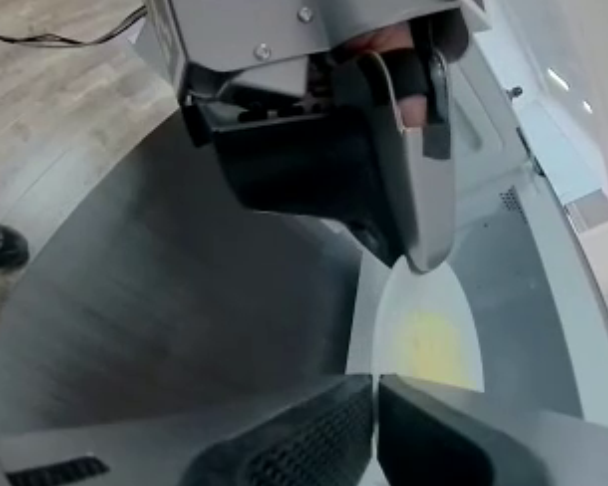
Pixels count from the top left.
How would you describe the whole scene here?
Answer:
Two dark, textured jaws come in from the bottom edge, and a grey and black device with a person's fingers in it hangs down from the top. Between them is a whitish rounded shape with a yellow area, next to a large dark grey surface. Light wood-look flooring shows at the upper left, and pale panels run along the right side.
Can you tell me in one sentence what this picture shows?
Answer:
A close view from a gripper shows its dark jaws near a pale, rounded object with a yellow patch, while another grey and black gripper-like device with a person's fingers in it reaches in from above.
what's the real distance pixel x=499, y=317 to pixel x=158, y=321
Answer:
Straight line: 0.473 m.
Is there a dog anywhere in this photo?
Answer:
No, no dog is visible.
